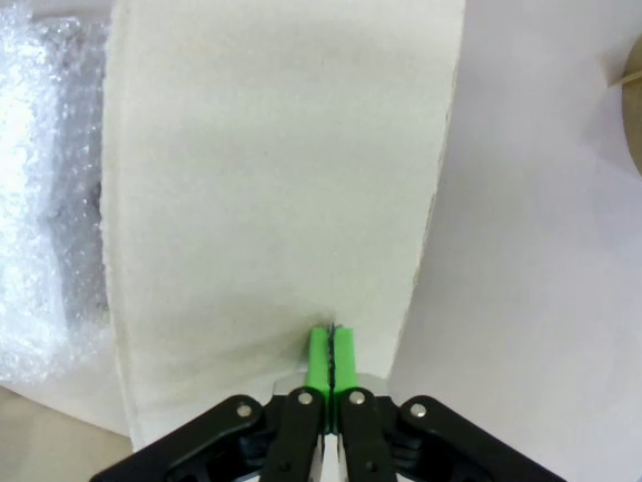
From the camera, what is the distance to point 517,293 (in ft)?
0.69

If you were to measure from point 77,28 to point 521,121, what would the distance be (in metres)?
0.24

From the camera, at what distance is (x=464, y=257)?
0.20 meters

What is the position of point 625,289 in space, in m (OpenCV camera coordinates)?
(0.202, 0.032, 0.206)

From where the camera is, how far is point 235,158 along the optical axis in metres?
0.11

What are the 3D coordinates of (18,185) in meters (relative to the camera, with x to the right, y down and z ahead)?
(-0.130, -0.024, 0.134)

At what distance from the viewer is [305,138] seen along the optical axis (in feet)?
0.38

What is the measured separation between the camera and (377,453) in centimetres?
7.9

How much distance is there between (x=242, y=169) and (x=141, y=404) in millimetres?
97

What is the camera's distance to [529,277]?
0.679 ft

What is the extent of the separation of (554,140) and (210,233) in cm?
17.8

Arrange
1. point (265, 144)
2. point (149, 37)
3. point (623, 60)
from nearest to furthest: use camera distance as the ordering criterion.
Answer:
point (149, 37), point (265, 144), point (623, 60)

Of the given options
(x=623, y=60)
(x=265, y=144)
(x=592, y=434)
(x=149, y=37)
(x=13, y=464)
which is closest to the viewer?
(x=149, y=37)

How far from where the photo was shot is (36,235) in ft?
0.48

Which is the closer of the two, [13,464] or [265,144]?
[265,144]

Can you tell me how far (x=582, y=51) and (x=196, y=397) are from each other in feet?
0.82

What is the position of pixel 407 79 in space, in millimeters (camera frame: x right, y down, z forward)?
(27, -50, 115)

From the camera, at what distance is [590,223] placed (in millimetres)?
194

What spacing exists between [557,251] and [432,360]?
9.9 centimetres

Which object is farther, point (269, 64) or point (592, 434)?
point (592, 434)

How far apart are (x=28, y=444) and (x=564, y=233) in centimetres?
40.6

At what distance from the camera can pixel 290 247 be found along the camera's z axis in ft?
0.41
